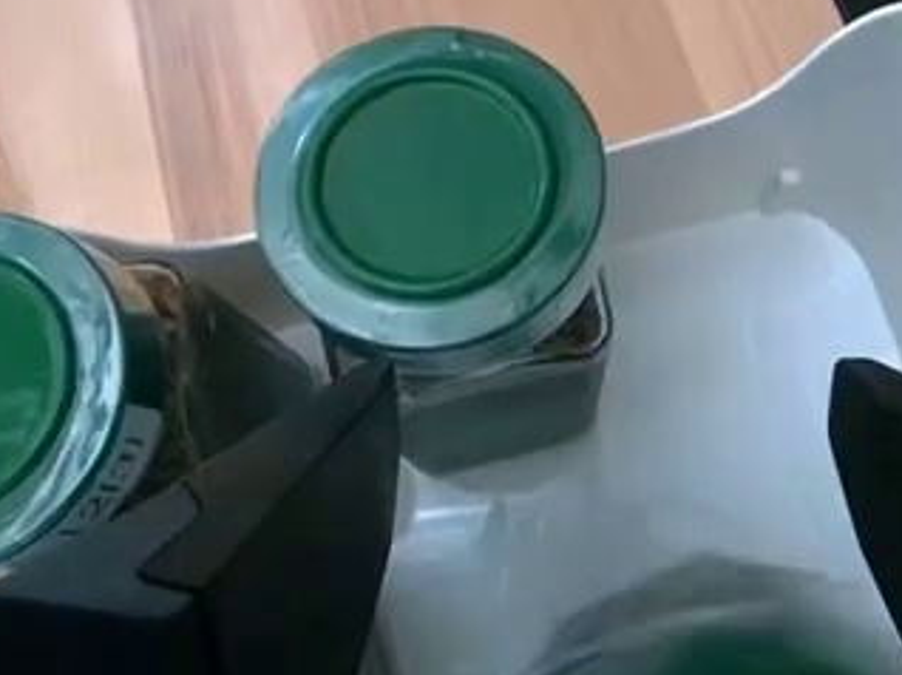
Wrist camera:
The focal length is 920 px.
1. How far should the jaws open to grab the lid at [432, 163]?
around 4.4 centimeters
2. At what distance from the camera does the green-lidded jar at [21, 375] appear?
around 11.4 centimeters
